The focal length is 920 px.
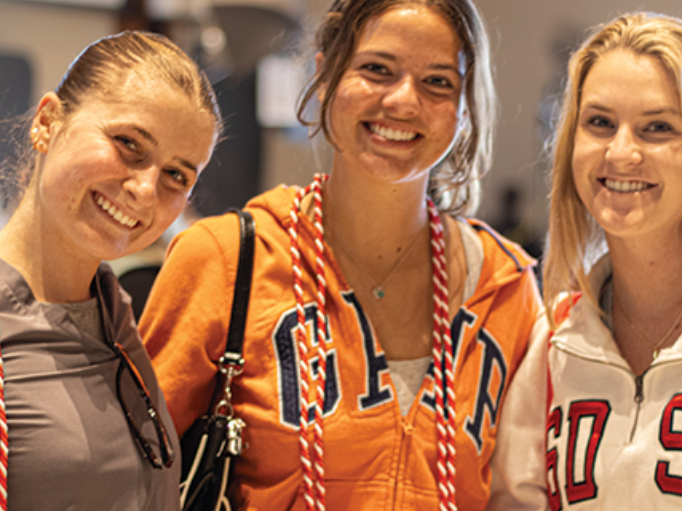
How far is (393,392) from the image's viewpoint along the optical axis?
5.76ft

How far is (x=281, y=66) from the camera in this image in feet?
20.7

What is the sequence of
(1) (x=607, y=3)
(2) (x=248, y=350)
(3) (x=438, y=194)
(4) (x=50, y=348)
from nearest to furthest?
1. (4) (x=50, y=348)
2. (2) (x=248, y=350)
3. (3) (x=438, y=194)
4. (1) (x=607, y=3)

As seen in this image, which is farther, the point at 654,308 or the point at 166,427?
the point at 654,308

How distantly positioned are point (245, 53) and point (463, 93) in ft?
14.8

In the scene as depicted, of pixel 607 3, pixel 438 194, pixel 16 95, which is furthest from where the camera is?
pixel 607 3

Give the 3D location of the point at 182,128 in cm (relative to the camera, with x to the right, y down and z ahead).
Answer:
(-24, -19, 142)

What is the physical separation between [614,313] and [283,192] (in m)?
0.74

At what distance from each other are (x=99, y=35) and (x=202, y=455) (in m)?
4.68

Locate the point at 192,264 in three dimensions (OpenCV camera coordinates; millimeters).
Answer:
(-276, 17, 1734)

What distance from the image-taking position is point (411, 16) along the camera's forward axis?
1809 millimetres

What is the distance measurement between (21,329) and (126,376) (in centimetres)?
21

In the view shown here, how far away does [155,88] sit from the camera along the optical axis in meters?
1.40

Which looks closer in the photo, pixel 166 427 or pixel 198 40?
pixel 166 427

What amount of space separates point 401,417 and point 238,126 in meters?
4.77

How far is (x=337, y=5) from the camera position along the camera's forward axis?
1.92 meters

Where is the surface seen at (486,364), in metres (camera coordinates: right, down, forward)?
(0.29, 0.22, 1.83)

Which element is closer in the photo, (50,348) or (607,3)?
(50,348)

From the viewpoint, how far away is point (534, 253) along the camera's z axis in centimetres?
711

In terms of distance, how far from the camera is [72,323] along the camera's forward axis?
138cm

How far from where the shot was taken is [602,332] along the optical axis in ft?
5.93

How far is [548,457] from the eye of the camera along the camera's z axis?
180 centimetres

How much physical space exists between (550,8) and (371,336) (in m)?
6.05
